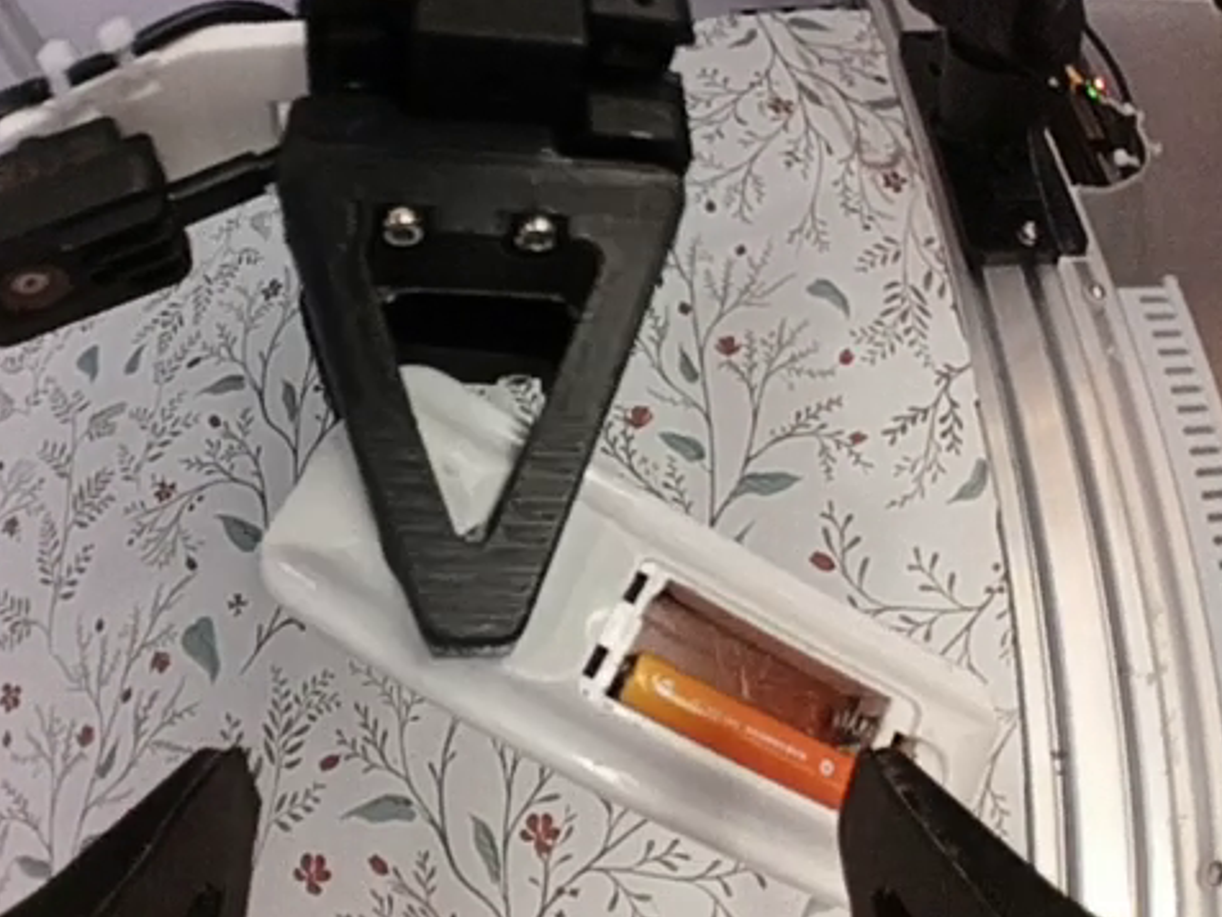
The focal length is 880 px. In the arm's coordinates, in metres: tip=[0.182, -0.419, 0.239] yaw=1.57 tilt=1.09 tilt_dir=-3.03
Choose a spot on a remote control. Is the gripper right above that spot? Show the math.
Remote control: pixel (566, 638)
Where the gripper would land: (678, 884)
Gap right in the image: about -0.002 m
Gap up in the image: about 0.030 m
Image right, in the arm's axes = (cos(yaw), sin(yaw)) = (cos(1.57), sin(1.57)) = (0.001, 1.000)
Image up, in the arm's axes = (-sin(yaw), cos(yaw)) = (-1.000, 0.001)
Move = gap right * image right + gap up * image up = -0.002 * (0.001, 1.000) + 0.030 * (-1.000, 0.001) = (-0.030, -0.002) m
Goal = tip + move = (0.182, -0.419) + (-0.030, -0.002) = (0.152, -0.421) m
Distance to move = sqrt((-0.030)^2 + (-0.002)^2) = 0.030 m
Lined up (within 0.02 m)? 0.030 >= 0.02, so no
